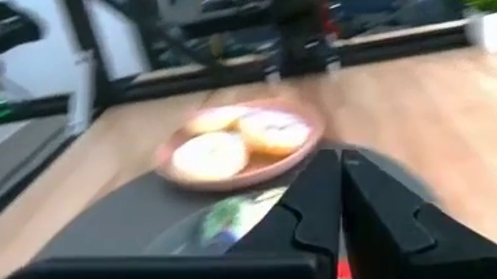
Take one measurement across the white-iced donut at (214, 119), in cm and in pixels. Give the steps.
Actual size ≈ 6.8 cm
Edge pixels: (187, 124), (241, 115)
Apparent size = √((241 − 187)² + (124 − 115)²) = 55 px
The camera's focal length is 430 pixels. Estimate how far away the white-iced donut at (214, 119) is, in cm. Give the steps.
Depth = focal length × actual size / apparent size = 430 × 6.8 / 55 = 53.2 cm
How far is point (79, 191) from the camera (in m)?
0.503
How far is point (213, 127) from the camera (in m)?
0.506
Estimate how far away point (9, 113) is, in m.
0.811
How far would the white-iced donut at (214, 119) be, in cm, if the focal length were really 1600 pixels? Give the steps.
Depth = focal length × actual size / apparent size = 1600 × 6.8 / 55 = 197.8 cm
